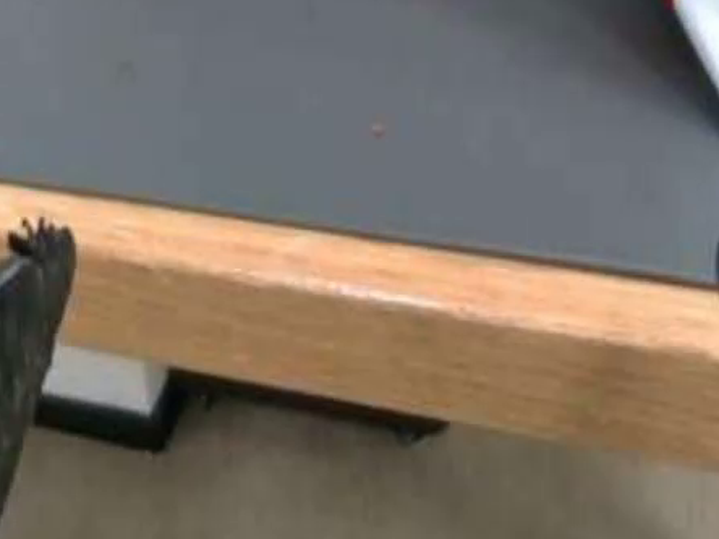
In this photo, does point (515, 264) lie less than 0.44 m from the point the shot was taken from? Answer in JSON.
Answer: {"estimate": true}
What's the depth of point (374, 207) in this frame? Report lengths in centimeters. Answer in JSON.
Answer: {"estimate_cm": 20.4}
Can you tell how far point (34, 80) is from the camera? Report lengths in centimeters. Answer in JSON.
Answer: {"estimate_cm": 25.2}
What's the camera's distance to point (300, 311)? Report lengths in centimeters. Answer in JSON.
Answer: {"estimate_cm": 19.1}
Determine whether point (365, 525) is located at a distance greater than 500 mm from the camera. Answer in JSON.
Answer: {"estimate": true}
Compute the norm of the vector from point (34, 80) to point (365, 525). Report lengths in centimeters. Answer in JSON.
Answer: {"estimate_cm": 94.6}
